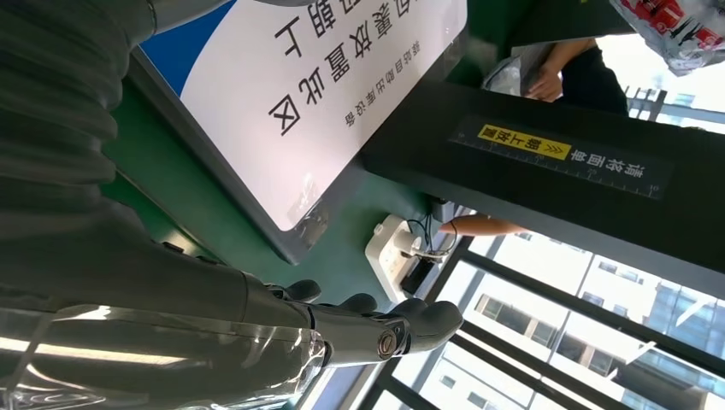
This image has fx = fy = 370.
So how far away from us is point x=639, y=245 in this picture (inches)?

11.9 inches

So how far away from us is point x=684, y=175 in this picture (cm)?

32.1 centimetres

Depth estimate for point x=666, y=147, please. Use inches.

13.4 inches

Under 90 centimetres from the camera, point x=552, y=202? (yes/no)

Yes

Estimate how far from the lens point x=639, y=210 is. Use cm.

31.7 centimetres

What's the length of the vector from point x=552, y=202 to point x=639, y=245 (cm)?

7.5 centimetres

